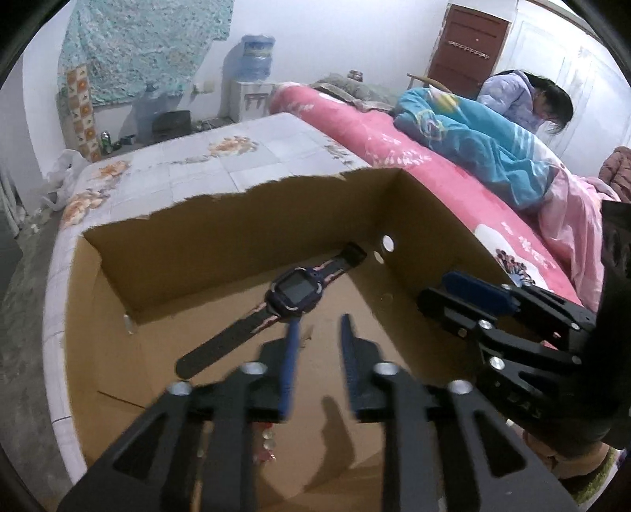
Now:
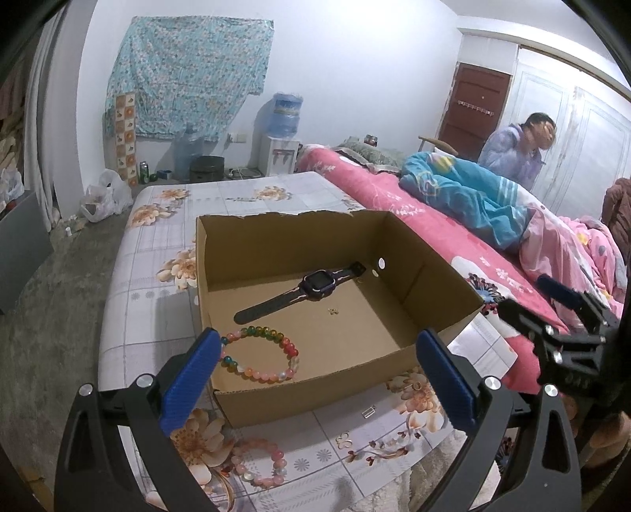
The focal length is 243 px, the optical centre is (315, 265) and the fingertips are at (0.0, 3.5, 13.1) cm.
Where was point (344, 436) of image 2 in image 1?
out of view
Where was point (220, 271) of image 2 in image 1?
[146, 292]
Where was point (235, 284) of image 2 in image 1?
[174, 307]
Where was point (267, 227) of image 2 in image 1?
[197, 217]
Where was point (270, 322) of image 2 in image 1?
[223, 372]
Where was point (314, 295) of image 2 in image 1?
[289, 315]
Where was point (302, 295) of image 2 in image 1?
[271, 317]
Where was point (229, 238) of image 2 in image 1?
[139, 246]
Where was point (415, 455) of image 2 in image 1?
out of view
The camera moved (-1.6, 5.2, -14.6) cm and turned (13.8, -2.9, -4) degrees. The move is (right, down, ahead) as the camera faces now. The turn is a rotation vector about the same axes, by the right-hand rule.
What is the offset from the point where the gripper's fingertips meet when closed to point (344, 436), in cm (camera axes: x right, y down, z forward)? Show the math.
Match in image 1: out of view, so can't triangulate
Depth by eye ≈ 20.8 cm
Right of the camera ≈ 3.0 cm
Down from the camera ≈ 18.0 cm
From the fingertips = (right, down, depth) − fingertips = (3.0, 18.0, 20.8) − (0.0, 3.5, 13.1) = (3.0, 14.5, 7.7) cm
If I closed now, would that point be between the fingertips? no
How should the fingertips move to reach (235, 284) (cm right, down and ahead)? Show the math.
Match in image 1: (174, 307)
Lens distortion: noticeable, but triangulation still works here
With the camera's turn undone = (174, 307) rotated by (-13.8, 2.9, 4) degrees = (176, 359)
Disparity in y = 359 − 284 = 75 px
Pixels from centre = 359 − 265 = 94 px
Depth = (focal length × move down − pixels from centre × move ahead) / disparity = (243 × 5.2 − 94 × (-14.6)) / 75 = (1263.6 − (-1372.4)) / 75 = 2636 / 75 = 35.1 cm
Right of the camera ≈ -12.1 cm
Down from the camera ≈ 2.9 cm
From the fingertips = (right, down, depth) − fingertips = (-12.1, 2.9, 35.1) − (0.0, 3.5, 13.1) = (-12.1, -0.6, 22.0) cm
If I closed now, would that point be between the fingertips? no
